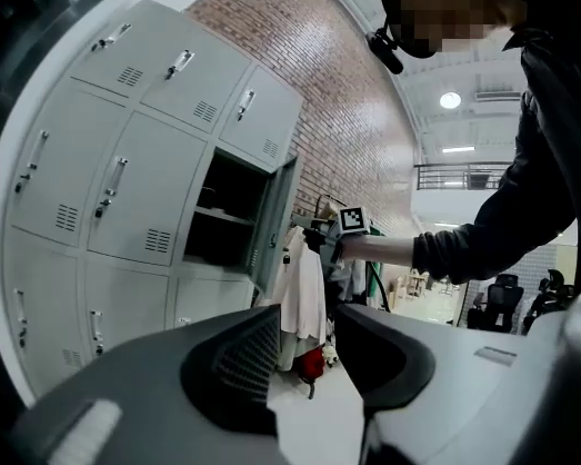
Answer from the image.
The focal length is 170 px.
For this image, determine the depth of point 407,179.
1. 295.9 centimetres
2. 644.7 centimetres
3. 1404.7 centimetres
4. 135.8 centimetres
1
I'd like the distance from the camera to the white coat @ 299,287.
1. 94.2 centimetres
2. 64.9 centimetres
1
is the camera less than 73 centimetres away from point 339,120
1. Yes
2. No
2
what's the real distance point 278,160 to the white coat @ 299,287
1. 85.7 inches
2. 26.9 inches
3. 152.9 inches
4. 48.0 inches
2
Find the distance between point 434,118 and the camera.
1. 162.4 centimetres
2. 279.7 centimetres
2
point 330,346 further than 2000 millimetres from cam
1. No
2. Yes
1
